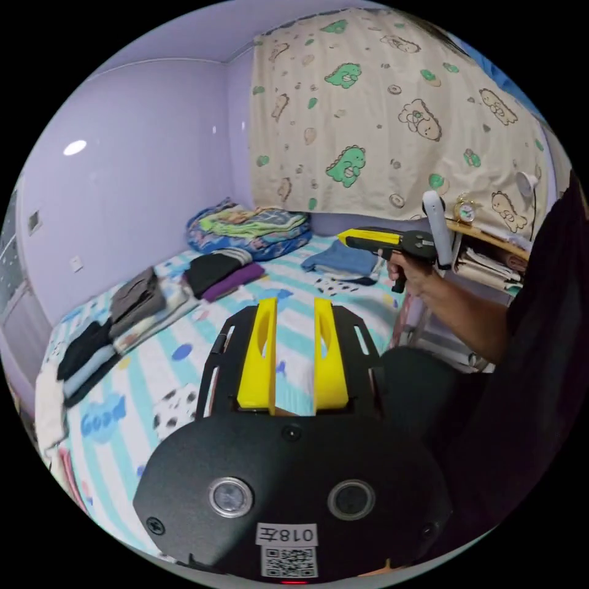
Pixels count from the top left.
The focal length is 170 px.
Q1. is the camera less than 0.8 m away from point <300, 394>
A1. yes

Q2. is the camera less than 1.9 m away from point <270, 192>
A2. yes

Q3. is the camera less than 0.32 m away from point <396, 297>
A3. no

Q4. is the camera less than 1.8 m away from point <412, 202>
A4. yes

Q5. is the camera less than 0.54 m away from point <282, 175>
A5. no

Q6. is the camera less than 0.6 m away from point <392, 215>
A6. no

